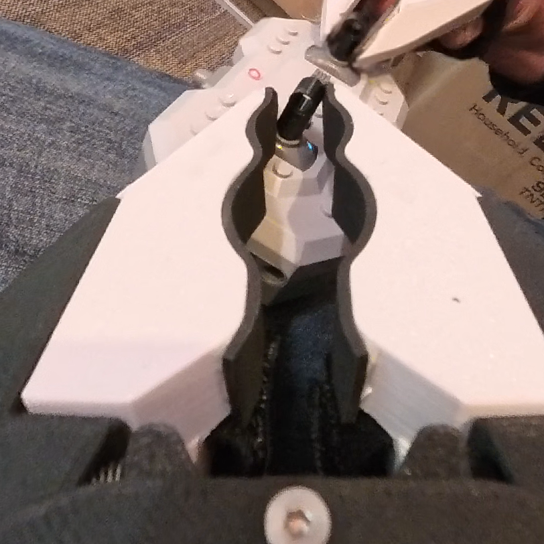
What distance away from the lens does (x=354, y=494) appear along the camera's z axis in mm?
57

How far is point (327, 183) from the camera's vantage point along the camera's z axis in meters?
0.137

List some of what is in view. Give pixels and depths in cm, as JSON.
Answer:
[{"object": "black joystick", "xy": [301, 113], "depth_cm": 13.3}, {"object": "grey brick-built remote controller", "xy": [250, 63], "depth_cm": 15.0}]

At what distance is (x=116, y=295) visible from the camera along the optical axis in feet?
0.264

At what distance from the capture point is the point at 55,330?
0.252ft

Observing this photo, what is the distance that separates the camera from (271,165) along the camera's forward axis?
133 millimetres
